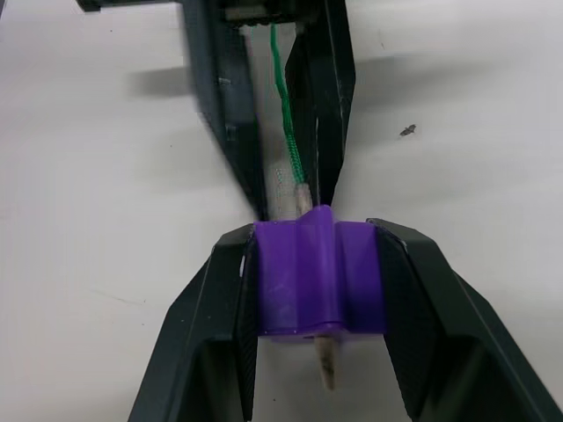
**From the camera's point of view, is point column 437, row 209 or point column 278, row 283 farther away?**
The farther one is point column 437, row 209.

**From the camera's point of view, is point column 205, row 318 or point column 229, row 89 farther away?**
The farther one is point column 229, row 89.

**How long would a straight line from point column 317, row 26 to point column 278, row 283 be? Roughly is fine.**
I'd say 0.08 m.

